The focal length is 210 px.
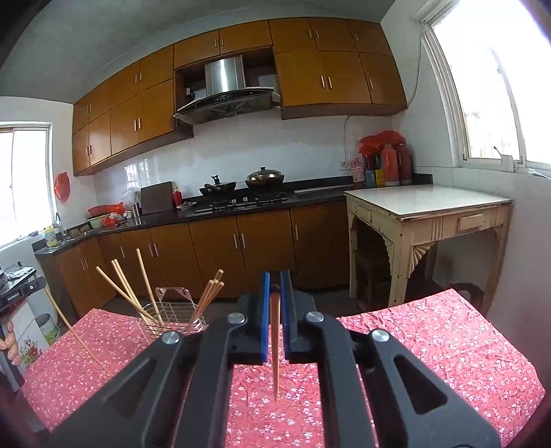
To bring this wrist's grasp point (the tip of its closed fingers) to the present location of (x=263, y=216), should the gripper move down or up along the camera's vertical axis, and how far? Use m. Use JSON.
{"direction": "up", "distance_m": 0.089}

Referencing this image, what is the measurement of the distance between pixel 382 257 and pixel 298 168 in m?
1.116

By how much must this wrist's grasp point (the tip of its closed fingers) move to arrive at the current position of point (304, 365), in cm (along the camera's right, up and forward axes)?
(5.5, -22.4, 20.0)

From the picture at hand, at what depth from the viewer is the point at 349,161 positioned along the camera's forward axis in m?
1.808

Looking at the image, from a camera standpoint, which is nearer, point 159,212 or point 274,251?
point 274,251

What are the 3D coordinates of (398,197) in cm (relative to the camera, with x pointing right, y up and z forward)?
(57.6, 12.7, 85.8)

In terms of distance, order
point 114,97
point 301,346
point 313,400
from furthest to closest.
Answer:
point 114,97 > point 313,400 > point 301,346

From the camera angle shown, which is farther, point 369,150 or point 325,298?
point 369,150

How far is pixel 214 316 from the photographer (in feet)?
4.610

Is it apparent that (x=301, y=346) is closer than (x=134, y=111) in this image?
Yes

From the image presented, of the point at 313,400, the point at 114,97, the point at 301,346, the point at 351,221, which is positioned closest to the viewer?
the point at 301,346

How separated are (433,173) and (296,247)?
120.5 centimetres

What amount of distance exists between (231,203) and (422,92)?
1.742 m

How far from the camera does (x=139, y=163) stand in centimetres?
187.9

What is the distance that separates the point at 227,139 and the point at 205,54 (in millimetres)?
843

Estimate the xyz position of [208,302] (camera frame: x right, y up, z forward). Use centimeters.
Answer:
(-9.8, -11.5, 29.0)

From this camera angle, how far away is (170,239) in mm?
1460

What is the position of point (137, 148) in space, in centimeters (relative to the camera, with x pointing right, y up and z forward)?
(-130.2, 72.2, 160.5)

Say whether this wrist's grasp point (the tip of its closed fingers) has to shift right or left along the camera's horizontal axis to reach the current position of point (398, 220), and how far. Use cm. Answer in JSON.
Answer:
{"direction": "right", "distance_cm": 39.0}

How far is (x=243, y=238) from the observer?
144.1 cm

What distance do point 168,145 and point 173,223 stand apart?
938 millimetres

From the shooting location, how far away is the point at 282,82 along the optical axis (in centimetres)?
134.0

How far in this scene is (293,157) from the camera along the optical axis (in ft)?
5.984

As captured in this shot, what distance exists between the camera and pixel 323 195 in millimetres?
1432

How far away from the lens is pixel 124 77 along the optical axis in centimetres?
130.8

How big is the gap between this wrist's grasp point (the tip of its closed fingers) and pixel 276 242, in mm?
1314

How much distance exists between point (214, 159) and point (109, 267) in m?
1.494
